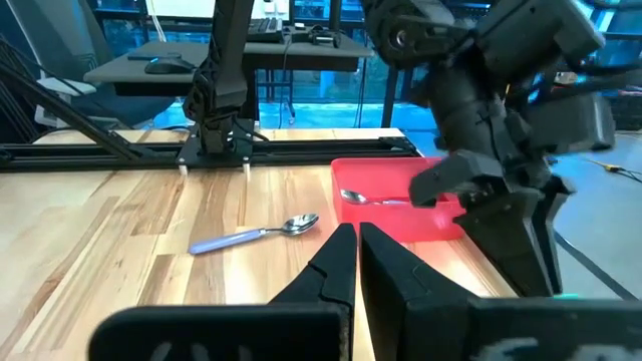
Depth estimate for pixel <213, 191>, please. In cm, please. Depth: 51.4 centimetres.
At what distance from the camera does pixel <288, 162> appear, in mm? Pixel <288, 162> sits about 603 millimetres away.
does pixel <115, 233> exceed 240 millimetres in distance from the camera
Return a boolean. true
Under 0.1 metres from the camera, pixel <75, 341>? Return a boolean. false
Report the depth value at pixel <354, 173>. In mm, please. Somewhere near 495 millimetres.
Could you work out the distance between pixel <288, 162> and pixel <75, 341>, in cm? I get 39.2 centimetres.
